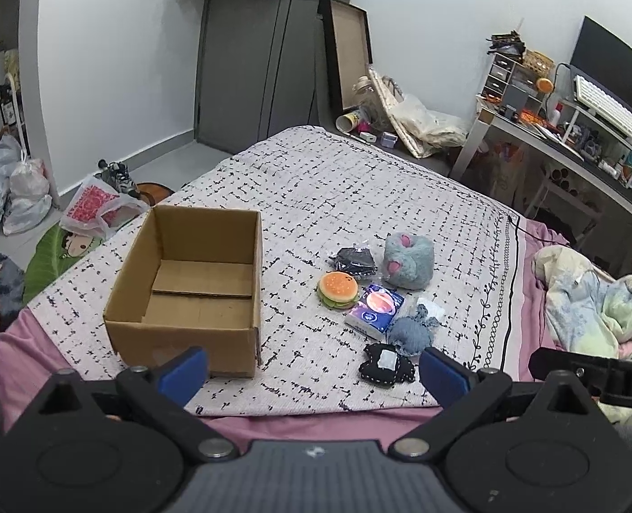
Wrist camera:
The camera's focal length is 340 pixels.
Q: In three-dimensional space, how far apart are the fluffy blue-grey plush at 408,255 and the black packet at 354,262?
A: about 0.078 m
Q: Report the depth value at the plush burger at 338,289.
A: about 0.435 m
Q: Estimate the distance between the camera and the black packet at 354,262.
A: about 0.479 m
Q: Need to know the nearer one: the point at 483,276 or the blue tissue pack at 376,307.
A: the blue tissue pack at 376,307
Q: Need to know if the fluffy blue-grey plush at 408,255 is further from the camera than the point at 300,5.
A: no
